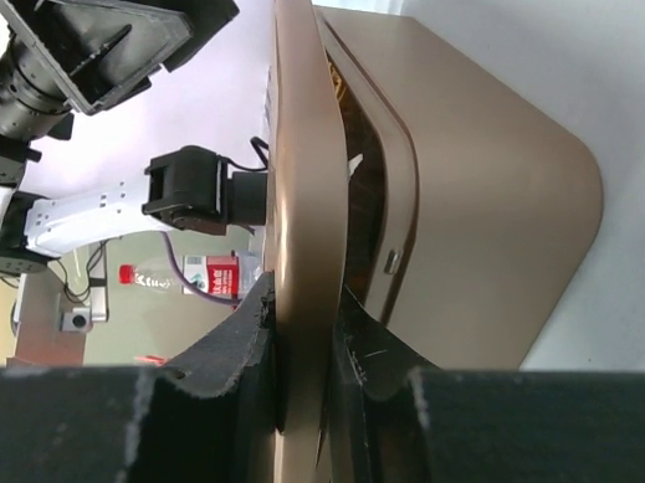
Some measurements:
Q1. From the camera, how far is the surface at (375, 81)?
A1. 14.9 cm

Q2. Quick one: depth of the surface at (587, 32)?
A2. 13.1 cm

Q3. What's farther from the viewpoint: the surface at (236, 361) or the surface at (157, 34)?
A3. The surface at (157, 34)

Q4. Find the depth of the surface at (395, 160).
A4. 11.7 cm

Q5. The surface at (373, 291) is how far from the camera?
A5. 12.9 cm

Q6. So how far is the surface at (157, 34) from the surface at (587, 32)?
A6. 21.2 cm

